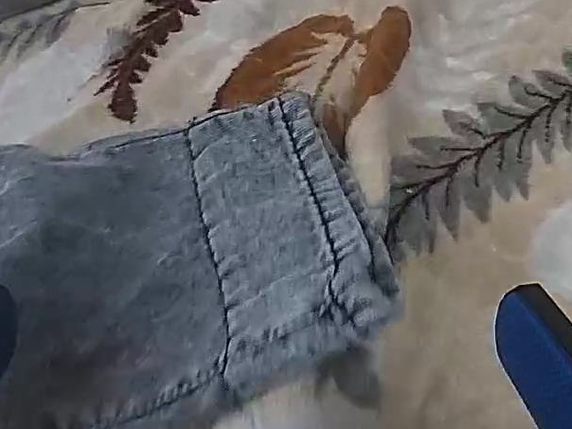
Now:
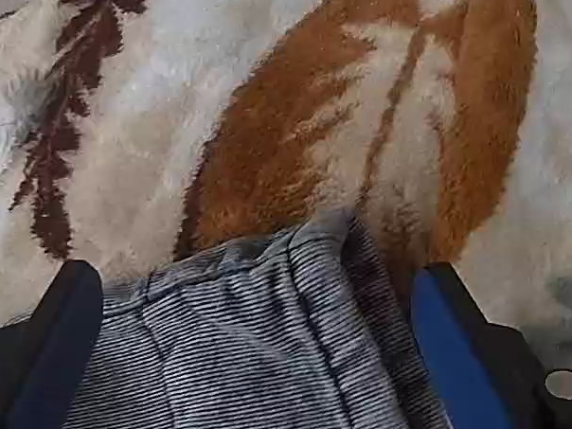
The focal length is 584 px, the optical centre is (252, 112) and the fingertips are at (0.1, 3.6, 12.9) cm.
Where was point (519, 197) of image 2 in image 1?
[395, 102]
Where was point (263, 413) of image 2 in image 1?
[258, 172]
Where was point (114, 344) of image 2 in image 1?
[161, 155]
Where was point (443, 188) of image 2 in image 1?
[354, 96]
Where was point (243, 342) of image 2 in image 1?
[248, 141]
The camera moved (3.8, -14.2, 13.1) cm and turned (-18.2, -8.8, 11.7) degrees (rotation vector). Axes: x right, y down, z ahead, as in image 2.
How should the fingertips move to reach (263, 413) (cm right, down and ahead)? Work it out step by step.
Same point in image 1: (258, 172)
Lens distortion: significant, but it mostly cancels in the depth
Corrected for the turn = (258, 172) rotated by (18.2, 8.8, -11.7) degrees = (343, -27)
Shift in y = -27 - 413 = -440 px
Pixels from centre = -27 - 112 = -139 px
Depth = (focal length × move down - pixels from centre × move ahead) / shift = (584 × (-14.2) - (-139) × 13.1) / (-440) = (-8292.8 - (-1820.9)) / (-440) = -6471.9 / (-440) = 14.7 cm
Right of the camera ≈ 0.3 cm
Down from the camera ≈ 8.3 cm
From the fingertips = (right, down, depth) - fingertips = (0.3, 8.3, 14.7) - (0.1, 3.6, 12.9) = (0.2, 4.7, 1.8) cm
Between the fingers? no
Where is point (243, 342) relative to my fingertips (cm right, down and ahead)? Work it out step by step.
Same point in image 1: (248, 141)
Lens distortion: significant, but it mostly cancels in the depth
Corrected for the turn = (248, 141) rotated by (18.2, 8.8, -11.7) degrees = (327, -58)
Shift in y = -58 - 342 = -400 px
Pixels from centre = -58 - 112 = -170 px
Depth = (focal length × move down - pixels from centre × move ahead) / shift = (584 × (-14.2) - (-170) × 13.1) / (-400) = (-8292.8 - (-2227)) / (-400) = -6065.8 / (-400) = 15.2 cm
Right of the camera ≈ -0.2 cm
Down from the camera ≈ 6.3 cm
From the fingertips = (right, down, depth) - fingertips = (-0.2, 6.3, 15.2) - (0.1, 3.6, 12.9) = (-0.3, 2.7, 2.3) cm
Between the fingers? no
